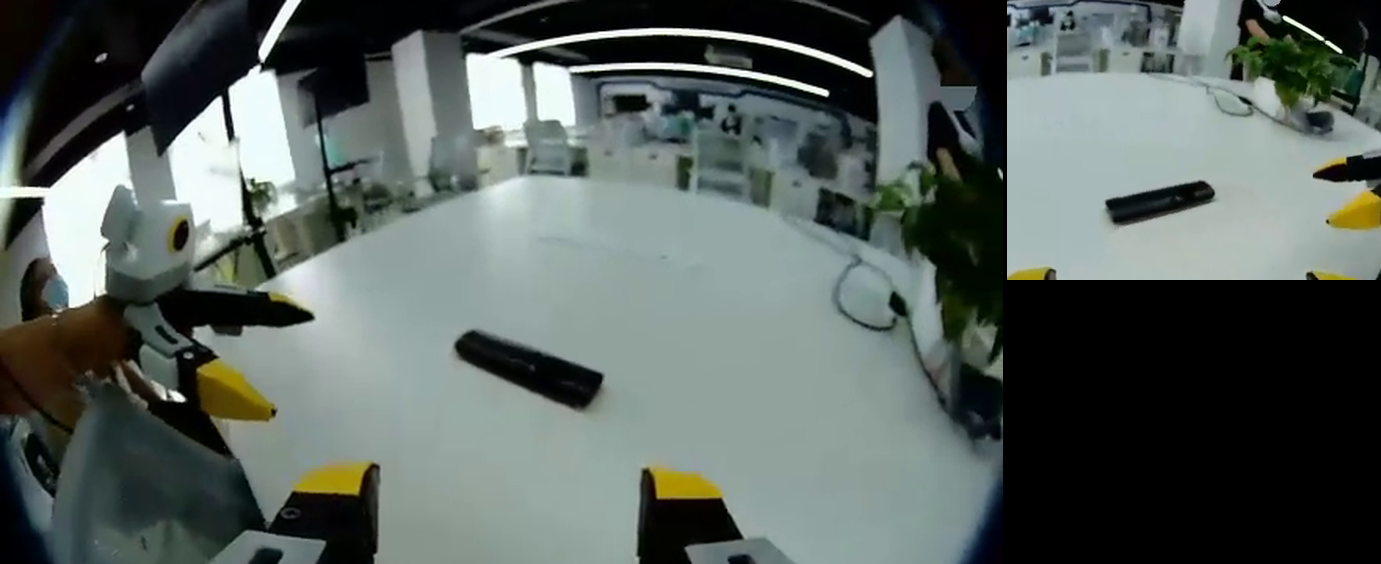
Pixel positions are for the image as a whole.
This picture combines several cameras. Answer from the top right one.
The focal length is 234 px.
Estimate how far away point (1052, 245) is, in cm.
21.3
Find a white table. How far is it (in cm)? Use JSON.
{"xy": [1018, 147], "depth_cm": 36.0}
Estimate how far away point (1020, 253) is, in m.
0.190
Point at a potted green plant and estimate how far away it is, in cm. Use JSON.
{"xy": [1295, 66], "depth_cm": 62.1}
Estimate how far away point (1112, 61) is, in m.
2.211
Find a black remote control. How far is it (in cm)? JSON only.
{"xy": [1160, 201], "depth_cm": 29.2}
